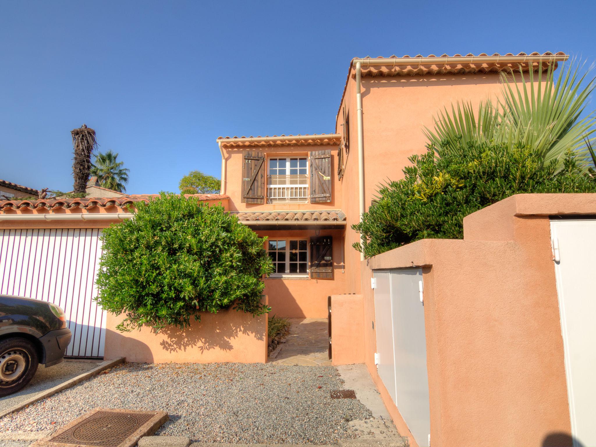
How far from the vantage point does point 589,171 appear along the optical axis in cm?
355

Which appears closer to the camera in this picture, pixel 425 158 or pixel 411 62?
pixel 425 158

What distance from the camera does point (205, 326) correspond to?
5.87 meters

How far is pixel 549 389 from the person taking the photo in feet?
7.27

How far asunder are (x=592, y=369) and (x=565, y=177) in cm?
185

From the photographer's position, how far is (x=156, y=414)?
3.63 meters

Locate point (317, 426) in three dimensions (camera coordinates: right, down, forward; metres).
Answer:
(0.21, 2.19, 3.51)

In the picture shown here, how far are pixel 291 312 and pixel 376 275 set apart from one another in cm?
666

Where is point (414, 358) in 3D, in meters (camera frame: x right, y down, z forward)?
(0.98, 1.14, 2.74)

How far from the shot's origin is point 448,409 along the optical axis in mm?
2160

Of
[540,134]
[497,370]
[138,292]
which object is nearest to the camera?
[497,370]

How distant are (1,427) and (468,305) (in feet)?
15.7

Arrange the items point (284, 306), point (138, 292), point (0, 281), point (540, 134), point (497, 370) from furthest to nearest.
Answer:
point (284, 306) > point (0, 281) > point (138, 292) > point (540, 134) > point (497, 370)

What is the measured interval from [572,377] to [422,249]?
130 centimetres

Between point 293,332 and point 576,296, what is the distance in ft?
23.4

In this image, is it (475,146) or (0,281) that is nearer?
(475,146)

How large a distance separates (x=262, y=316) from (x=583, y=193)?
4.78 m

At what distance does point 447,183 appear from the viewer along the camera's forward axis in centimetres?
387

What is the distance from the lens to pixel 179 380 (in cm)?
496

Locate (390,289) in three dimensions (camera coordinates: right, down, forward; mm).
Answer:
(1041, 738, 3643)

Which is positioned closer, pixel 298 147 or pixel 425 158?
pixel 425 158

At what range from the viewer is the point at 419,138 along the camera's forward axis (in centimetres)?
691

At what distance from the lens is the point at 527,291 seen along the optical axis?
230cm
